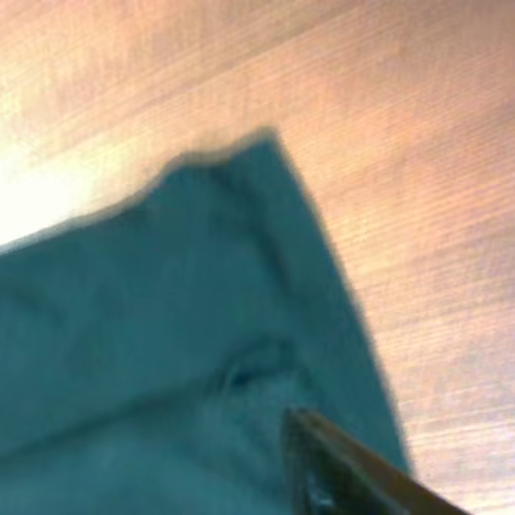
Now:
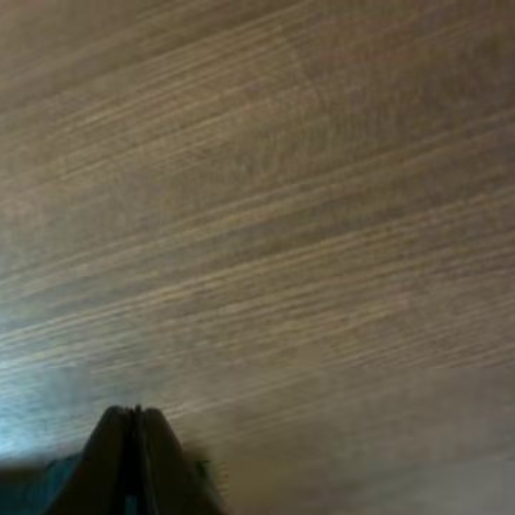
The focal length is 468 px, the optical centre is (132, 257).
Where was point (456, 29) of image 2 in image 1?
out of view
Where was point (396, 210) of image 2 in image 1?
out of view
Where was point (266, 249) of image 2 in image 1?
[294, 32]
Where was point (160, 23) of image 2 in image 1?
out of view
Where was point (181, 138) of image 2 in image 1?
out of view
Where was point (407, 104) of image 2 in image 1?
out of view
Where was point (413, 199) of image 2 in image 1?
out of view
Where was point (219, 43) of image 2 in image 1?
out of view
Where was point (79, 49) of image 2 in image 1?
out of view
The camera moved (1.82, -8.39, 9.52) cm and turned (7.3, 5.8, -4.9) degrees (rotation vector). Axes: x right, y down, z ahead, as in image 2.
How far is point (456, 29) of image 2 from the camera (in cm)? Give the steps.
Match in image 1: out of view, so can't triangulate
Depth by eye ≈ 19.5 cm
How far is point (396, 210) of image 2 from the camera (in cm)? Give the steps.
Match in image 1: out of view, so can't triangulate
Depth by eye ≈ 18.4 cm
